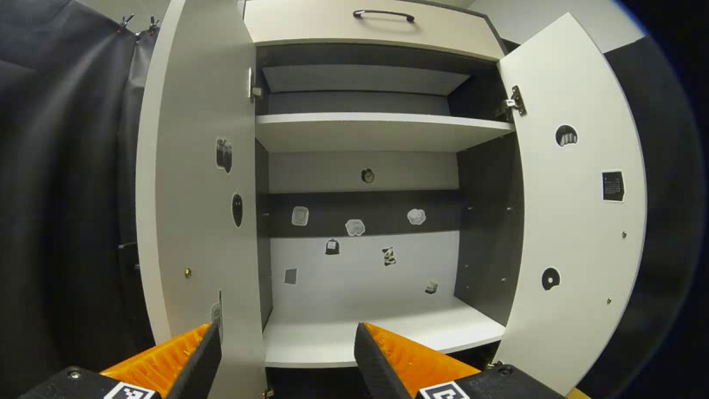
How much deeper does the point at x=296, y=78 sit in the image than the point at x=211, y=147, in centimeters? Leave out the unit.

36.8

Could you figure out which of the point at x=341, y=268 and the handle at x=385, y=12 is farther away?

point at x=341, y=268

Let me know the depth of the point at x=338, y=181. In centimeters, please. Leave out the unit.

68.2

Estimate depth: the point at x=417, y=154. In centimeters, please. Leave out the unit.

71.1

